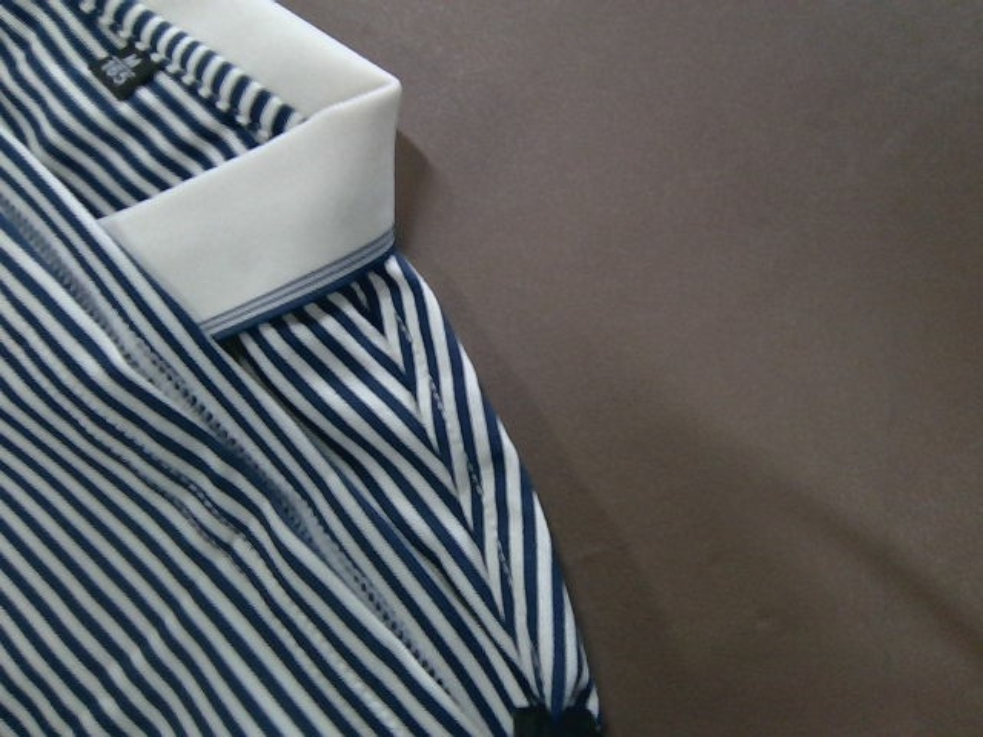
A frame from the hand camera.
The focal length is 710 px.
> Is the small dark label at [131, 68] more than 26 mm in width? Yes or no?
no
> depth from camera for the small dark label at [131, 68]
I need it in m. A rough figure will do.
approximately 0.19 m
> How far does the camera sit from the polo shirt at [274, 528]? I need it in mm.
approximately 168 mm
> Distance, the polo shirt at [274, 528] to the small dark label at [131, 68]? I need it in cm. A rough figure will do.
approximately 13 cm
